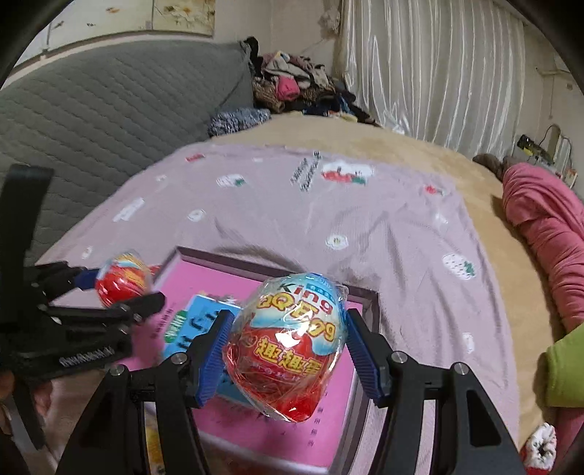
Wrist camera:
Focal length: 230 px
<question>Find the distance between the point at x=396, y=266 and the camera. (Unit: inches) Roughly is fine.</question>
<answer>13 inches</answer>
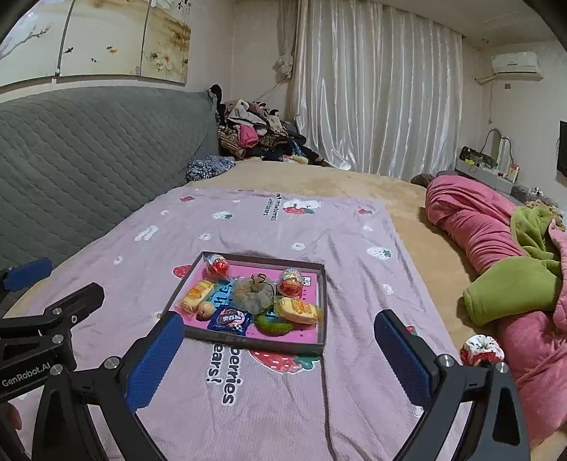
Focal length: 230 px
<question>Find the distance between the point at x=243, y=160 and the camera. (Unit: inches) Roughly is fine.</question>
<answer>69 inches</answer>
